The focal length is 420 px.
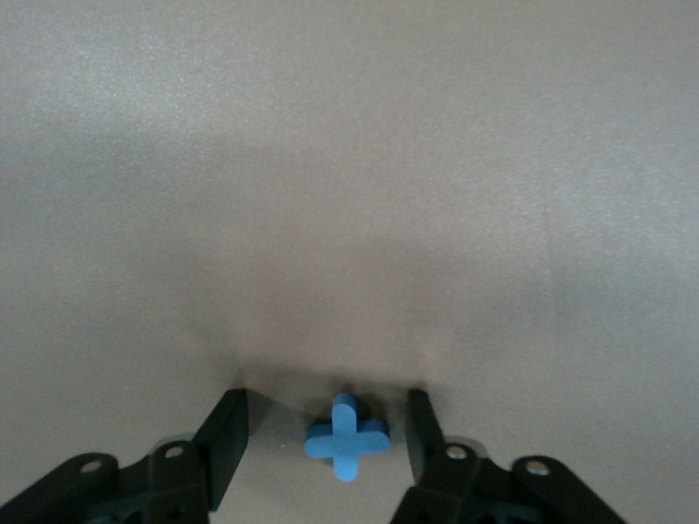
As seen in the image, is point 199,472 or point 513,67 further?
point 513,67

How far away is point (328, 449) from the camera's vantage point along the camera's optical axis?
0.147m

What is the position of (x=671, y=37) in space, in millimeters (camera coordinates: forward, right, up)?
(129, 98, 70)

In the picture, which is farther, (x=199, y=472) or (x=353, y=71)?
(x=353, y=71)

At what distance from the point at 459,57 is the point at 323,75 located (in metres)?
0.043

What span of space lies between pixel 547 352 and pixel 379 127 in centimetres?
9.6

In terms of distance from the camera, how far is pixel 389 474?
0.157m

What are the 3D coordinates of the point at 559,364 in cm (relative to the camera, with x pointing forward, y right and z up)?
(14.8, 7.3, -3.4)

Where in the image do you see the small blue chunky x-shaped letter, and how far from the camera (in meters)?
(345, 436), 0.145 meters

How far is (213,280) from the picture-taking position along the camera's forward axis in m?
0.145

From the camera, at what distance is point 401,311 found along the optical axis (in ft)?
0.478

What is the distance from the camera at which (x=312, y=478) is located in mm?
158

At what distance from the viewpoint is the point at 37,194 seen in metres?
0.141

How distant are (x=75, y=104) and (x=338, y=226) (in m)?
0.093

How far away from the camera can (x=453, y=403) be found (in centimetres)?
15.1

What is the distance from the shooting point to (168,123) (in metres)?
0.136

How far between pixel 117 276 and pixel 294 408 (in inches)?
3.05
